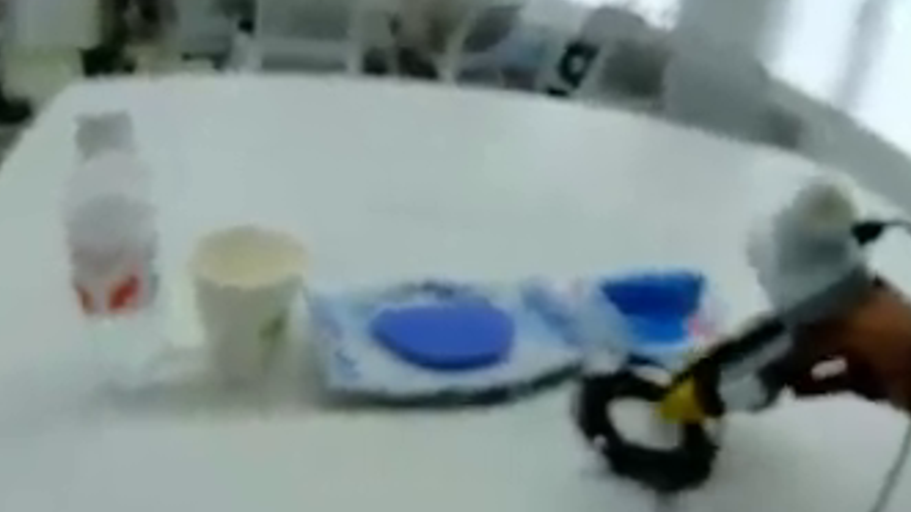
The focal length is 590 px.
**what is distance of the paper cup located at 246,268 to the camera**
339mm from the camera.

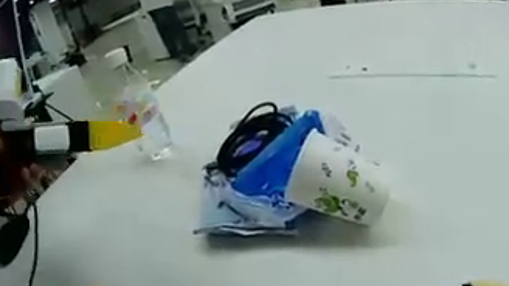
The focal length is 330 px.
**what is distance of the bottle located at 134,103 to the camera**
426mm from the camera.

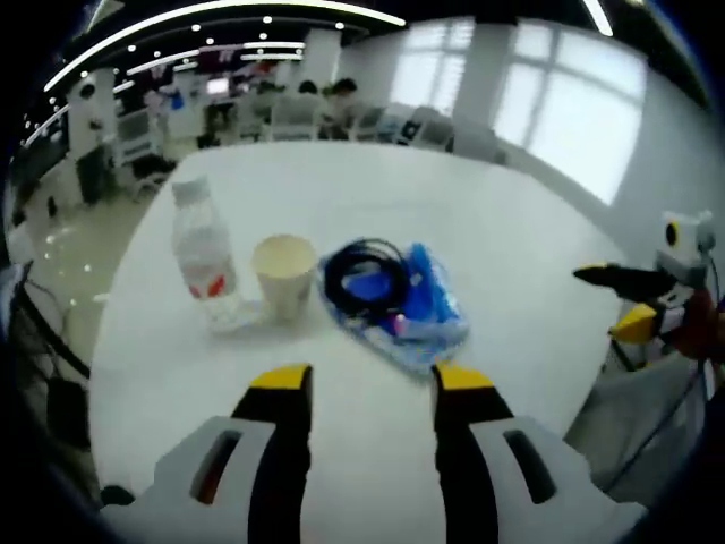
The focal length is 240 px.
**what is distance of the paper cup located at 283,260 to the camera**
234mm from the camera.

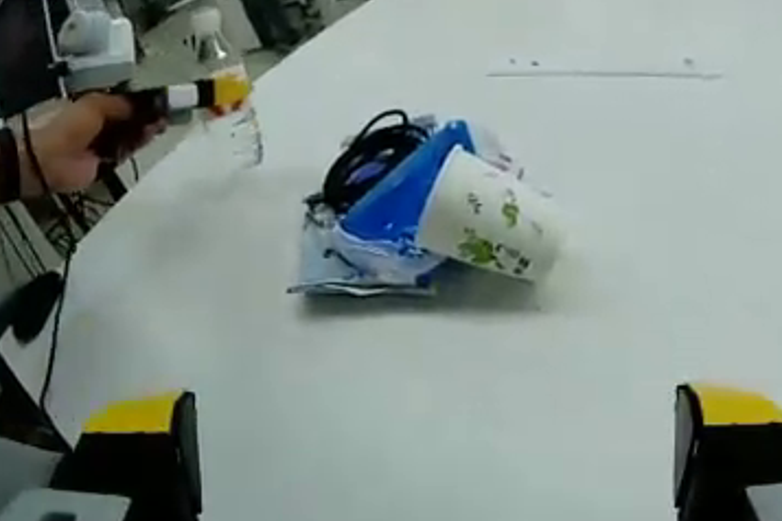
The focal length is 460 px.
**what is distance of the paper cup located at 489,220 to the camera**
259mm from the camera.

